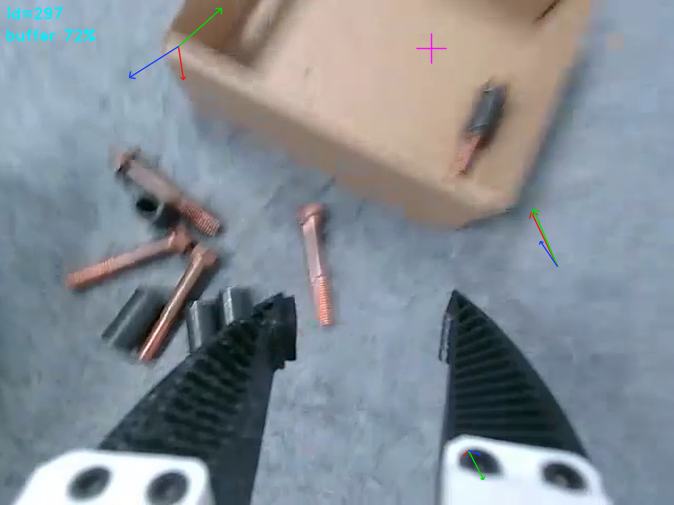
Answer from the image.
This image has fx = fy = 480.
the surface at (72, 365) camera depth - 10.5 inches
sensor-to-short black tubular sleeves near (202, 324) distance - 10.3 inches
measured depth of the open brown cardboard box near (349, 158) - 10.0 inches
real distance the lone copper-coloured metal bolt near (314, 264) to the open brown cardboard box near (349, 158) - 2.6 inches
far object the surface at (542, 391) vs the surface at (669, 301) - the surface at (669, 301)
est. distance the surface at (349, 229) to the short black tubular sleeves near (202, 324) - 4.0 inches
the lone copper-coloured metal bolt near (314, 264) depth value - 10.9 inches
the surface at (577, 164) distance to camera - 12.4 inches
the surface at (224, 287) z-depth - 11.0 inches
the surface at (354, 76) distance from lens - 12.1 inches
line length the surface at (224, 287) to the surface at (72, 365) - 3.6 inches
